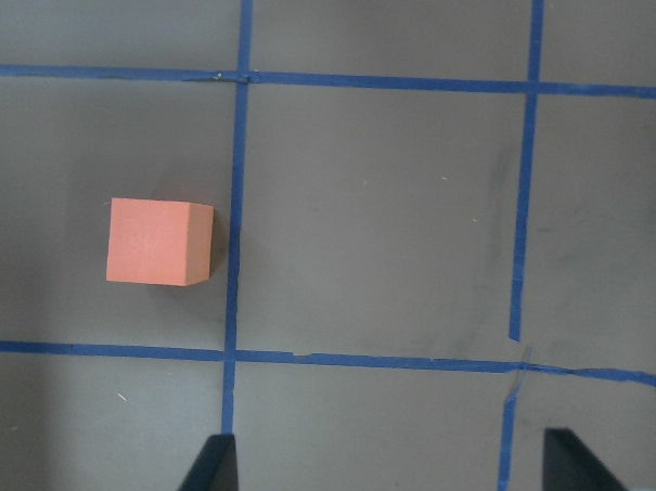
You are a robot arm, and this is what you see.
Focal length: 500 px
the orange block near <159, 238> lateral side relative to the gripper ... left
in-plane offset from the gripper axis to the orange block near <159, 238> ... left by 15.3 cm and up by 5.2 cm
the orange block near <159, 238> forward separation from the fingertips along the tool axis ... 21.6 cm
